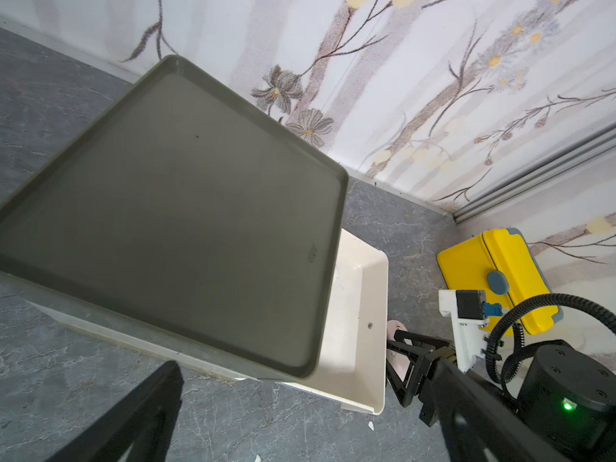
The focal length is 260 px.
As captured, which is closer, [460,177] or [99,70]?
[99,70]

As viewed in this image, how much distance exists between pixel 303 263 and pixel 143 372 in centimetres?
23.8

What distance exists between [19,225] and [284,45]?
0.441m

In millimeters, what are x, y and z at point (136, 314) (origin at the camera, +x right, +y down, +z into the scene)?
(-97, 44, 145)

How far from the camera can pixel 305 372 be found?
0.178 metres

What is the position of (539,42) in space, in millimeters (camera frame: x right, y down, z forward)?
(409, -313, 457)

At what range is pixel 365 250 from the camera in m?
0.389

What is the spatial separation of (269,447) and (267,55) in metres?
0.562

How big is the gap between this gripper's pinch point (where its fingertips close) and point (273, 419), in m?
0.316

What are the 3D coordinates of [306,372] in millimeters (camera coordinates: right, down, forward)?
(-1, 91, 179)

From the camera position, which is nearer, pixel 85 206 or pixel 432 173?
pixel 85 206

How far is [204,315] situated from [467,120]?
26.46 inches

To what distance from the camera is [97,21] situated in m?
0.392

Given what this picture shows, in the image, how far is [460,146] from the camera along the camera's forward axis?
25.85 inches

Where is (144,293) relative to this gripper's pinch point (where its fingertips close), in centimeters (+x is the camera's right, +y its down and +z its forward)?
(-9.5, -1.5, 5.5)

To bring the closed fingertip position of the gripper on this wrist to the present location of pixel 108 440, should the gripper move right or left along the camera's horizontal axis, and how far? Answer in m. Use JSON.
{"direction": "left", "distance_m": 0.047}

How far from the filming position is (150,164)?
18.2cm

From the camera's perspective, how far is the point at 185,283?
6.47 inches

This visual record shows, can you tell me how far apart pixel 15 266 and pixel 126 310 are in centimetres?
5.4

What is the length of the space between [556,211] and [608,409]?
26.13 inches

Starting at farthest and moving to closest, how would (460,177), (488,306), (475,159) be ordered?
1. (460,177)
2. (475,159)
3. (488,306)

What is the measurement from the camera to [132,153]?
0.178 metres

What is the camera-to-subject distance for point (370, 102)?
0.539 meters

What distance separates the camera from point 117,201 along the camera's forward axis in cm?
16.2

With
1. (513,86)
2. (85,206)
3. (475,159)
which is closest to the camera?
(85,206)

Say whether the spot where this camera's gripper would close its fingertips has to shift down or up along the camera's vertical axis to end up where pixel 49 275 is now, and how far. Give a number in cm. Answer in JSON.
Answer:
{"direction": "up", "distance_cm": 2.8}
